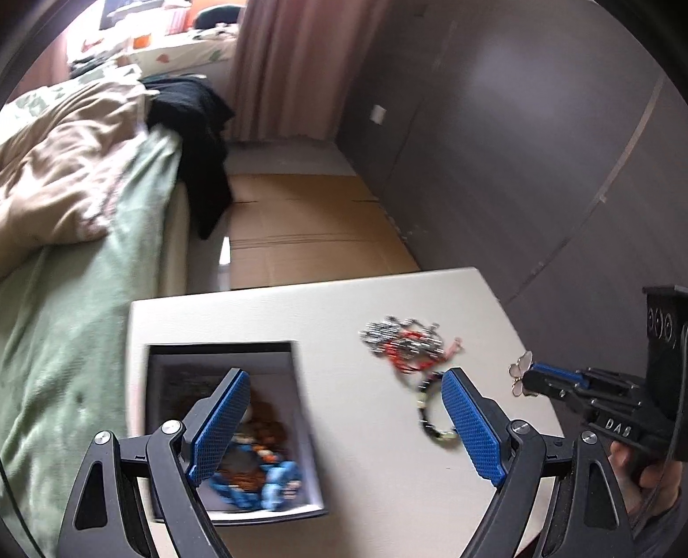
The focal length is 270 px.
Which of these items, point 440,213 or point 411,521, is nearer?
point 411,521

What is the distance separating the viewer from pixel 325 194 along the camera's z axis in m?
1.195

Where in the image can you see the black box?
(237, 426)

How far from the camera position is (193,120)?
0.536 metres

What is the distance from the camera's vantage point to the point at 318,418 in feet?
0.645

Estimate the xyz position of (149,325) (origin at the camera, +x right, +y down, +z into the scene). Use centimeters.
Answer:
(-17.9, 4.0, 20.1)

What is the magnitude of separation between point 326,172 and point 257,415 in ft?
4.377

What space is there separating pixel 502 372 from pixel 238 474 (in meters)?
0.290

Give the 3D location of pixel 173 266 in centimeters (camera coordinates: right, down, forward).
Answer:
(-35.2, -3.1, 48.1)

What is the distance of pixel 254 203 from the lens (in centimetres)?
104.0

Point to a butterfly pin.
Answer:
(518,372)

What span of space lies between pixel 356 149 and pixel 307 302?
133.0cm

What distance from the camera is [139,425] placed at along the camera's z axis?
0.144 meters

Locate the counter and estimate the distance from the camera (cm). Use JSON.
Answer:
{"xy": [343, 307], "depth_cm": 27.3}

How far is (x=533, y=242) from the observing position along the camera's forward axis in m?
0.571

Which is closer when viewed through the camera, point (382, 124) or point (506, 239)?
point (506, 239)

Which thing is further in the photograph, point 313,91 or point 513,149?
point 313,91

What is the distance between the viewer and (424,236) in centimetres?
97.6

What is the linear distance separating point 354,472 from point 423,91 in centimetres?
114.5

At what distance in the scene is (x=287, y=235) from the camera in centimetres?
96.6
